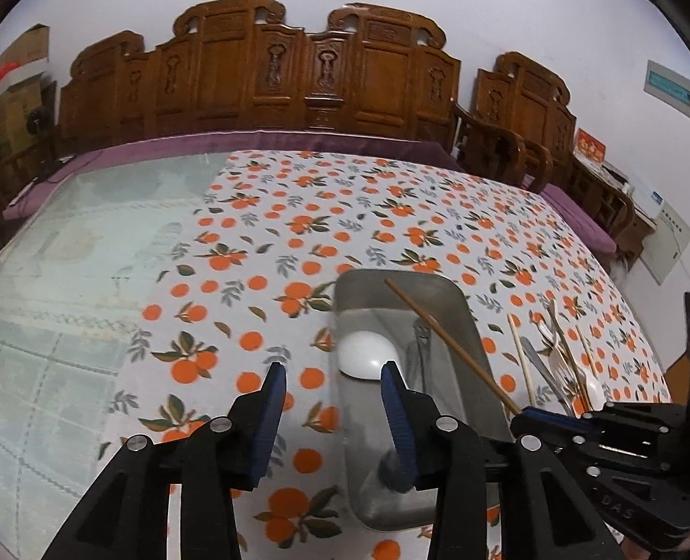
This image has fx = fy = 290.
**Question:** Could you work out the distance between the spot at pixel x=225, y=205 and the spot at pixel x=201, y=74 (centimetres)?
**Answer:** 105.6 centimetres

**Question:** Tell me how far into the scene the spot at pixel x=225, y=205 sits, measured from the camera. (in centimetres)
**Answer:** 40.9 centimetres

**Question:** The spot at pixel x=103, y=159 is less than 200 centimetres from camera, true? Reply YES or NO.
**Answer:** YES

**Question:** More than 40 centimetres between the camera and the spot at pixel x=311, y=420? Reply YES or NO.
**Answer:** NO

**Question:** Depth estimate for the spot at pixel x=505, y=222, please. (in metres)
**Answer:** 0.505 metres

